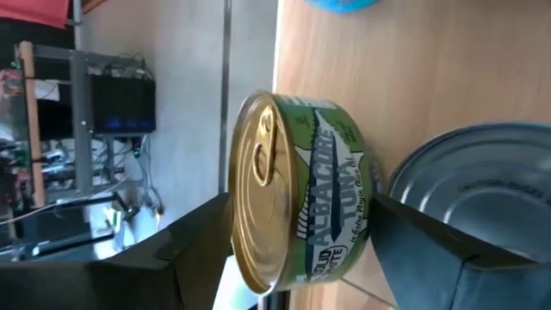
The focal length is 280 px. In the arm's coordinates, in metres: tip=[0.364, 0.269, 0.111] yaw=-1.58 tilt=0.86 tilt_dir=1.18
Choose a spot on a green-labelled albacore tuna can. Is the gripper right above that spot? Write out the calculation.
Green-labelled albacore tuna can: pixel (297, 202)
Going straight down, the gripper lands at: (303, 206)
Gap right in the picture ≈ 0.014 m (measured parallel to the ground, though from here the point appears left of the landing spot)
Gap up in the picture ≈ 0.006 m
Picture right, in the arm's axes = (cos(yaw), sin(yaw)) = (cos(-1.58), sin(-1.58)) = (-0.009, -1.000)
Picture up, in the arm's axes = (-sin(yaw), cos(yaw)) = (1.000, -0.009)
Move = gap right × picture right + gap up × picture up = 0.014 × (-0.009, -1.000) + 0.006 × (1.000, -0.009) = (0.006, -0.014) m
Target = tip + move = (0.364, 0.269) + (0.006, -0.014) = (0.370, 0.255) m
Distance to move = √(0.006² + (-0.014)²) = 0.015 m
Lined up (within 0.02 m)? 0.015 < 0.02, so yes
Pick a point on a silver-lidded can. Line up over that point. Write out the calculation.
Silver-lidded can: pixel (482, 198)
Going straight down, the gripper lands at: (303, 206)
Gap right in the picture ≈ 0.051 m
Gap up in the picture ≈ 0.004 m
Picture right, in the arm's axes = (cos(yaw), sin(yaw)) = (cos(-1.58), sin(-1.58)) = (-0.009, -1.000)
Picture up, in the arm's axes = (-sin(yaw), cos(yaw)) = (1.000, -0.009)
Move = gap right × picture right + gap up × picture up = 0.051 × (-0.009, -1.000) + 0.004 × (1.000, -0.009) = (0.004, -0.051) m
Target = tip + move = (0.364, 0.269) + (0.004, -0.051) = (0.368, 0.218) m
Distance to move = √(0.004² + (-0.051)²) = 0.051 m
Lined up before the move (within 0.02 m)? 0.051 ≥ 0.02, so no
